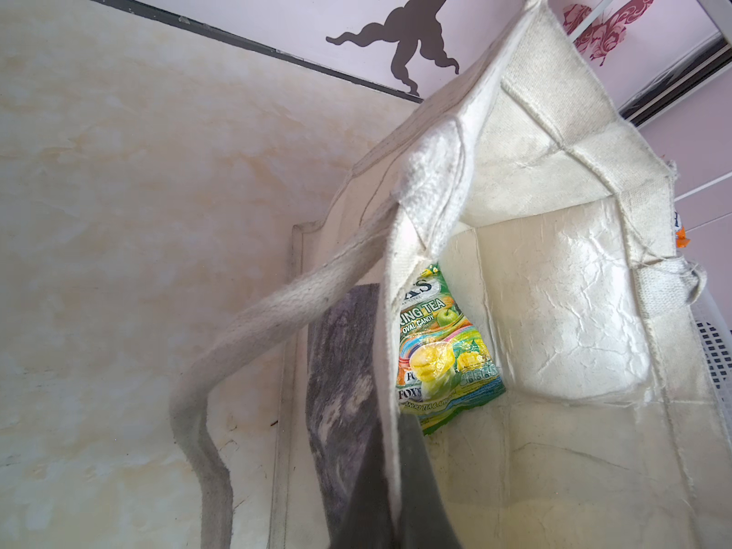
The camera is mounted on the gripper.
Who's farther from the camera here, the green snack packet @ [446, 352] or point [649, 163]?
The green snack packet @ [446, 352].
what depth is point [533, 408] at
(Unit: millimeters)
287 millimeters.
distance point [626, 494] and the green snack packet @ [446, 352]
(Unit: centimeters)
15.9 centimeters.
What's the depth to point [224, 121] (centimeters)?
39.6 centimeters.
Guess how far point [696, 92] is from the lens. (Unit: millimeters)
600 millimeters.
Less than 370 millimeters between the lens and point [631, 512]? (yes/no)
Yes.
